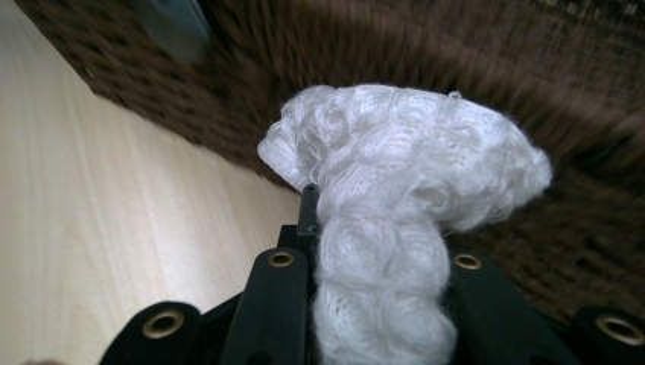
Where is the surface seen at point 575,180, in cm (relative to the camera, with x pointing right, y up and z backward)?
(5.7, 0.0, -7.4)

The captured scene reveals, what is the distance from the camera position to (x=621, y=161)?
0.066 meters

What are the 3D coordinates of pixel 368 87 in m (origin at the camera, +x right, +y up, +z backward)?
(0.009, 0.019, -0.066)

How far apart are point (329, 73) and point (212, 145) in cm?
11.8

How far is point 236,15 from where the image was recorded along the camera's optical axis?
8.6cm

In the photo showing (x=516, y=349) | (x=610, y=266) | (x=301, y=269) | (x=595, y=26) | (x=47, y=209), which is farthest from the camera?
(x=595, y=26)

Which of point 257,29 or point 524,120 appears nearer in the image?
point 524,120

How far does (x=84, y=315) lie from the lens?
14.9 centimetres

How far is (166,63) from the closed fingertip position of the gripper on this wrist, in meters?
0.089

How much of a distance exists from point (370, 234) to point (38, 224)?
18.5 centimetres

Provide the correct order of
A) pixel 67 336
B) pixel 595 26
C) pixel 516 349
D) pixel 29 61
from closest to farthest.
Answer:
pixel 516 349, pixel 67 336, pixel 29 61, pixel 595 26

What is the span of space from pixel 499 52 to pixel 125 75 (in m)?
0.244

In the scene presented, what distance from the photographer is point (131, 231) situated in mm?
168

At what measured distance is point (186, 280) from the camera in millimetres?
159

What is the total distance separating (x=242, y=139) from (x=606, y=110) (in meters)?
0.129

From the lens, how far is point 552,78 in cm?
23.2

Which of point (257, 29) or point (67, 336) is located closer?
point (257, 29)

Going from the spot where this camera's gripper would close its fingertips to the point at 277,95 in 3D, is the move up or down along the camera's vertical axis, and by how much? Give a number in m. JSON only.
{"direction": "up", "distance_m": 0.035}

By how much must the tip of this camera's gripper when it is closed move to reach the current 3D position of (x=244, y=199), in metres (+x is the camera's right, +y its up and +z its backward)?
(-0.051, -0.003, -0.067)

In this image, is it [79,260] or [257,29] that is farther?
[79,260]

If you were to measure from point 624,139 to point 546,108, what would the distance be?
0.015m

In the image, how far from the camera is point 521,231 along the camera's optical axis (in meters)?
0.094

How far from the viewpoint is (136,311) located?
151 millimetres

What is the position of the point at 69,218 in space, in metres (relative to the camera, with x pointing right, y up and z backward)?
(-0.130, -0.019, -0.169)

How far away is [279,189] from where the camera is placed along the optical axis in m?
0.184

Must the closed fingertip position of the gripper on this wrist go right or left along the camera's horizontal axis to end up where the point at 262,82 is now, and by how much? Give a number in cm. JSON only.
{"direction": "left", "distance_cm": 2.8}
